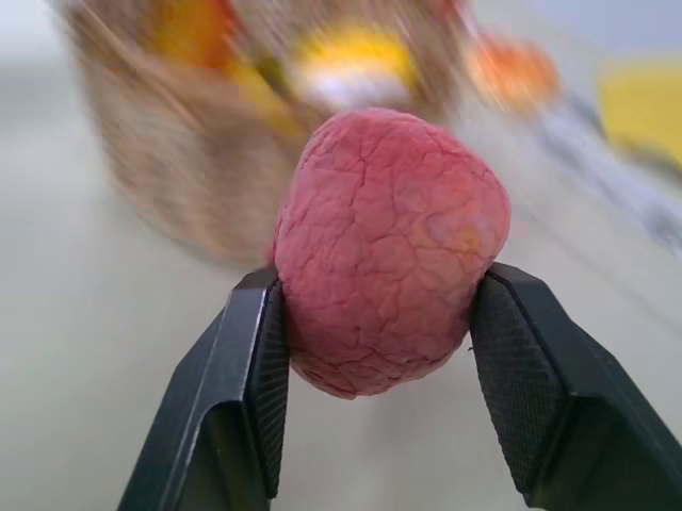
Q1. Estimate the depth separation of the point at column 520, row 104 relative to the point at column 429, row 227.
A1. The point at column 520, row 104 sits 31.6 centimetres further back.

Q2. Where along the depth axis is the point at column 340, row 171, counting from the camera?
A2. 8.2 centimetres from the camera.

Q3. Check: the point at column 348, row 209 nearer than 13 centimetres to camera? (Y/N)
A3. Y

Q4. I'd like the distance from the camera to the point at column 370, row 353.
A4. That's 8.1 centimetres.

Q5. Give the depth of the point at column 468, row 199 relative to the camera.
A5. Estimated at 8.2 centimetres.

Q6. Please tell me the depth of the point at column 459, row 343 as seen from the camera.
A6. Around 8.8 centimetres.

